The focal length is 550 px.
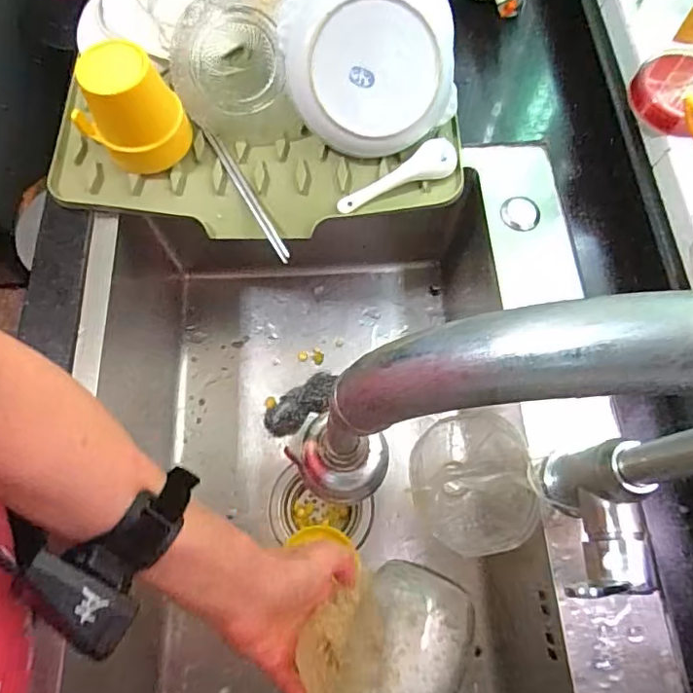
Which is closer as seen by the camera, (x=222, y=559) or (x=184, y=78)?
(x=222, y=559)

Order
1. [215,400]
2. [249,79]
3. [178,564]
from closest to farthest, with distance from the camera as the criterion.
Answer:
[178,564] < [249,79] < [215,400]

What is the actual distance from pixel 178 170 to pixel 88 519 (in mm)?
335

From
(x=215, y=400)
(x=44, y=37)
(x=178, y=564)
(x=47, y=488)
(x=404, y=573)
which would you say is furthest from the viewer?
(x=44, y=37)

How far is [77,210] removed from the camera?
0.521m

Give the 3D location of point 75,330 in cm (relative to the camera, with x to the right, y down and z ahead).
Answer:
(-24.7, -1.6, 50.5)

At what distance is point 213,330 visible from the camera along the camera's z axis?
0.680 metres

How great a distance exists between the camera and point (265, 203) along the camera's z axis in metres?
0.527

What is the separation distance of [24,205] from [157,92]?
825 millimetres

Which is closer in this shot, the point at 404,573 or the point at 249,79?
the point at 404,573

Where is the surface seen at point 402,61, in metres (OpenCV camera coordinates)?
(0.050, -0.258, 0.476)

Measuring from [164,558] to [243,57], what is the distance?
482mm

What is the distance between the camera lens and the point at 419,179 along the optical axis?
52.1 centimetres

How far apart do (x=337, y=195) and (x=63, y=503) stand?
343 millimetres

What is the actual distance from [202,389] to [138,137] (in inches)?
11.73

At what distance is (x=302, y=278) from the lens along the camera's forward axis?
69.6 cm

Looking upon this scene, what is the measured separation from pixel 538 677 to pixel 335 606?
0.776 ft

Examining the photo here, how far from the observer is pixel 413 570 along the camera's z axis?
1.546 ft

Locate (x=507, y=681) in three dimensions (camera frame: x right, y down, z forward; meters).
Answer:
(0.156, 0.321, 0.568)

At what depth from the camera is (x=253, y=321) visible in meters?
0.684

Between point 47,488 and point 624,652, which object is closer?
point 47,488

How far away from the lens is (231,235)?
1.740ft

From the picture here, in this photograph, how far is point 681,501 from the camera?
16.93 inches
